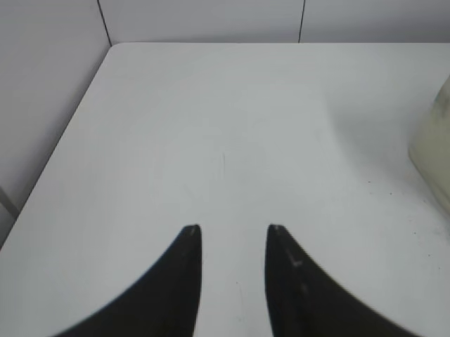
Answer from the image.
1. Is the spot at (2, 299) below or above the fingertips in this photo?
below
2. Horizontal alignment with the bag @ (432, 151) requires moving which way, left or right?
right
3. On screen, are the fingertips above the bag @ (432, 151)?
no
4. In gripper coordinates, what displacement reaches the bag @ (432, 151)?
0.242 m right; 0.069 m down; 0.289 m forward
